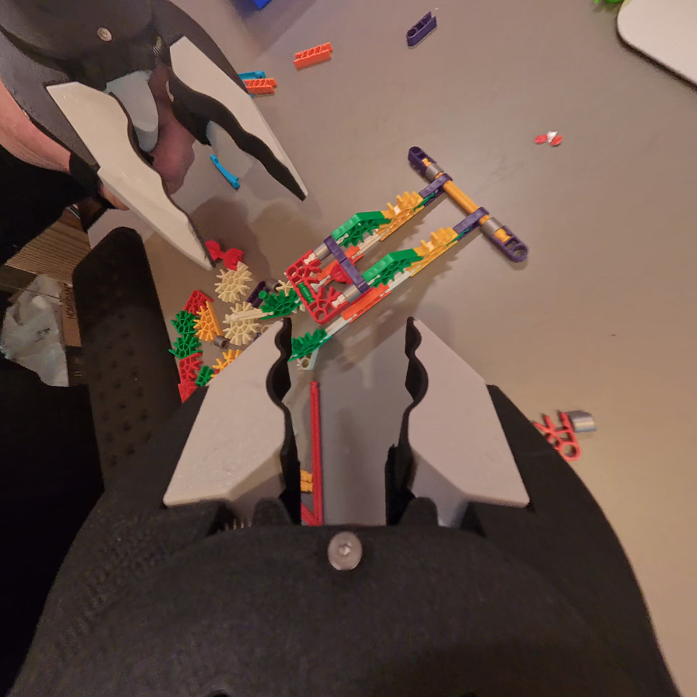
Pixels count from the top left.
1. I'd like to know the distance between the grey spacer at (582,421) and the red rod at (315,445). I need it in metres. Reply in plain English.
distance from the grey spacer at (582,421) to the red rod at (315,445) is roughly 0.156 metres
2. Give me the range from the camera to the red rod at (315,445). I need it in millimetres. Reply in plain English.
The red rod at (315,445) appears at a camera distance of 205 millimetres.
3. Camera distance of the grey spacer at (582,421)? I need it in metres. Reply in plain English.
The camera sees the grey spacer at (582,421) at a depth of 0.148 metres.
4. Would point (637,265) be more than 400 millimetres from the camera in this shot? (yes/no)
No.
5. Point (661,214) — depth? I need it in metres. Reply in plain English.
Relative to the camera, point (661,214) sits at a depth of 0.157 metres.
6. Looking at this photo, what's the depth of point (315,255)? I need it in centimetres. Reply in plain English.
Seen from the camera, point (315,255) lies at a depth of 18.9 centimetres.
